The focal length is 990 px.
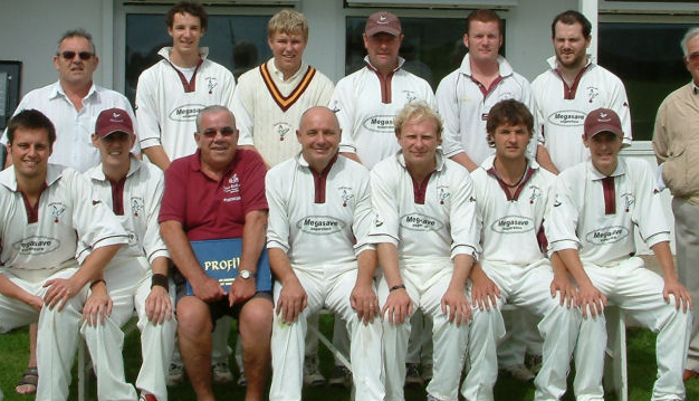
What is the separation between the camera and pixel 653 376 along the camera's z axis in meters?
5.58

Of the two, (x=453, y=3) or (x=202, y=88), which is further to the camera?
(x=453, y=3)

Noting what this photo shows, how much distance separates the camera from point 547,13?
8347 millimetres

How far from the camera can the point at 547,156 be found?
545cm

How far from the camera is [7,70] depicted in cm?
654

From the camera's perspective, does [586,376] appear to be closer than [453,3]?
Yes

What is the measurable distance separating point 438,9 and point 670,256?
3766 mm

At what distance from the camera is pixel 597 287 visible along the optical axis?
4982mm

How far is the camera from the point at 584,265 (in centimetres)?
512

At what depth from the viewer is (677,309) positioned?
4794mm

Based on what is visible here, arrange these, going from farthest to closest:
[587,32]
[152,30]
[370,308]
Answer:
[152,30], [587,32], [370,308]

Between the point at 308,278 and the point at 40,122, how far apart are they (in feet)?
4.92

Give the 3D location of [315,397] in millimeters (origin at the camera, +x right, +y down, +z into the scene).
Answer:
(-182, 1052, 5257)

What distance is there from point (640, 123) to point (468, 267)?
14.0 feet

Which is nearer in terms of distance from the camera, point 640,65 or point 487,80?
point 487,80

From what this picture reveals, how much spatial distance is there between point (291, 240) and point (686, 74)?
16.1ft

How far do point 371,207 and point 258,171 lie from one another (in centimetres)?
59

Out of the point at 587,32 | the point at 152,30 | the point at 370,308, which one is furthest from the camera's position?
the point at 152,30

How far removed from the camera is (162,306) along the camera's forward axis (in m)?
4.58

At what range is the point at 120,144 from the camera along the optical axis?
4930 mm

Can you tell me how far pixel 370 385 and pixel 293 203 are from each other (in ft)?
3.30

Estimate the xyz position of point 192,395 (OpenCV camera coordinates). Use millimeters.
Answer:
(-838, 1044, 5259)

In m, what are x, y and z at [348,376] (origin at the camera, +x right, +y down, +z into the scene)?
(0.00, 0.98, 5.45)
